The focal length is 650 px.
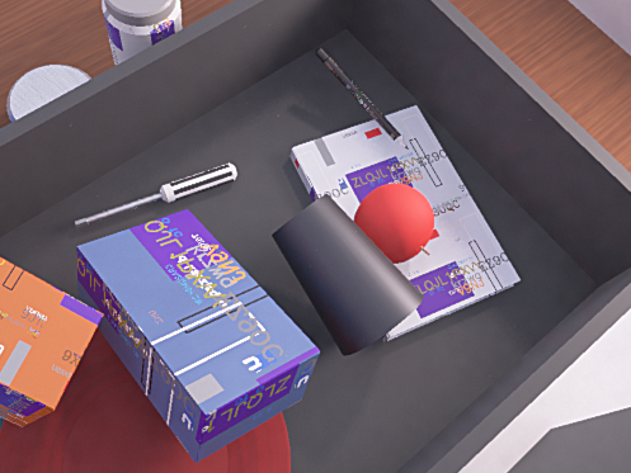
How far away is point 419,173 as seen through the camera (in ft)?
2.104

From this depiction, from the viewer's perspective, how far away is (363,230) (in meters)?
0.553

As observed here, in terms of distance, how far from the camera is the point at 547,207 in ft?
2.069

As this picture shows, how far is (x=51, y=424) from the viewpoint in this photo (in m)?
0.466

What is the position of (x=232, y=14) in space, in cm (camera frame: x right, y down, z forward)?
(-7.0, -18.9, 56.1)

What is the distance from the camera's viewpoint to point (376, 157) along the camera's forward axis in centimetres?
64.2

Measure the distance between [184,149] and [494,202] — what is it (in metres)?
0.310

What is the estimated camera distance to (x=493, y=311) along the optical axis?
611mm

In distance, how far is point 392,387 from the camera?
0.569 meters

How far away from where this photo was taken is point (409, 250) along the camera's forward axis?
21.76 inches

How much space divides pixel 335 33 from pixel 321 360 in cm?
35.8

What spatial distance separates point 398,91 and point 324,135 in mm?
98

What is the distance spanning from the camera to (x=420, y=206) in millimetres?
550

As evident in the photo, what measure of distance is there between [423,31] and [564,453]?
0.917 meters

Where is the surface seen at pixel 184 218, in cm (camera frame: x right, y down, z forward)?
(-10.4, -1.4, 51.9)

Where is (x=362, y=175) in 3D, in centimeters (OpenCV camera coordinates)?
(4.5, -5.8, 63.2)
